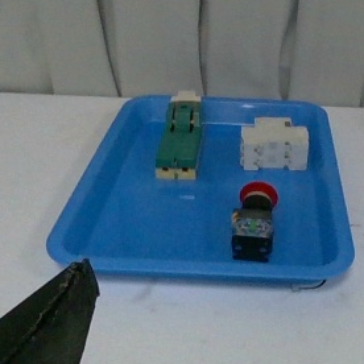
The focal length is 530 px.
Report the depth value at the button located at (253,218). Answer: 47.3 cm
If you stretched a string from the spot at (300,123) straight to the button located at (253,218), how long would it be? Answer: 24.2 cm
Which sits closer to the camera, the spot at (151,208) or the spot at (141,22), in this frame? Answer: the spot at (151,208)
Which has more distance from the camera: the spot at (300,123) or the spot at (107,341)? Answer: the spot at (300,123)
Estimate the distance between the camera and the spot at (57,126). Answer: 71.5 cm
How far from the camera would you say the spot at (339,263) is? Answer: 42.5 cm
depth of the spot at (220,339) Answer: 40.7 cm
Distance, the spot at (141,22) to the spot at (339,263)? Answer: 42.2 cm
